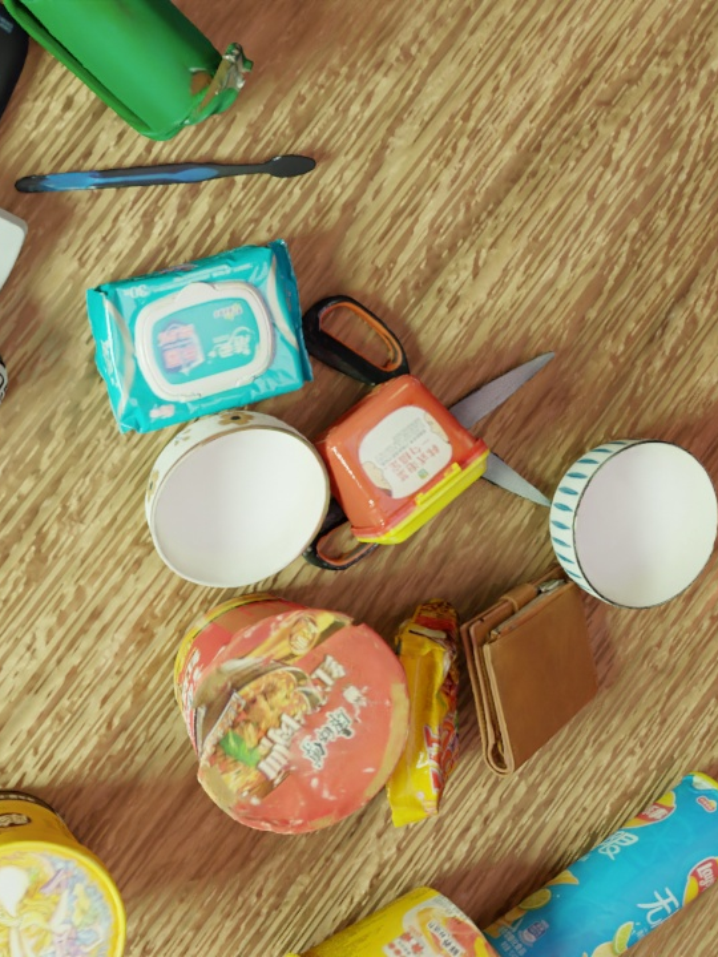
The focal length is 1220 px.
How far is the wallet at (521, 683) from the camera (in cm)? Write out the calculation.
Opposite edges: (557, 569), (500, 773)
True size ≈ 14.5 cm
Size in the image = sqrt((557 - 500)^2 + (773 - 569)^2) = 212 px
Depth = focal length * true size / size in the image = 1220 * 14.5 / 212 = 83.4 cm
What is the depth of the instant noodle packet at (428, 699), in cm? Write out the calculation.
Opposite edges: (430, 600), (418, 822)
True size ≈ 14.6 cm
Size in the image = sqrt((430 - 418)^2 + (822 - 600)^2) = 222 px
Depth = focal length * true size / size in the image = 1220 * 14.6 / 222 = 80.2 cm
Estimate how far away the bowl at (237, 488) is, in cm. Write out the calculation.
Opposite edges: (144, 498), (330, 498)
True size ≈ 11.5 cm
Size in the image = 330 - 144 = 186 px
Depth = focal length * true size / size in the image = 1220 * 11.5 / 186 = 75.4 cm
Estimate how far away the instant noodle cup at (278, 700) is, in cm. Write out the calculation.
Opposite edges: (284, 599), (284, 834)
True size ≈ 14.7 cm
Size in the image = 834 - 599 = 235 px
Depth = focal length * true size / size in the image = 1220 * 14.7 / 235 = 76.3 cm
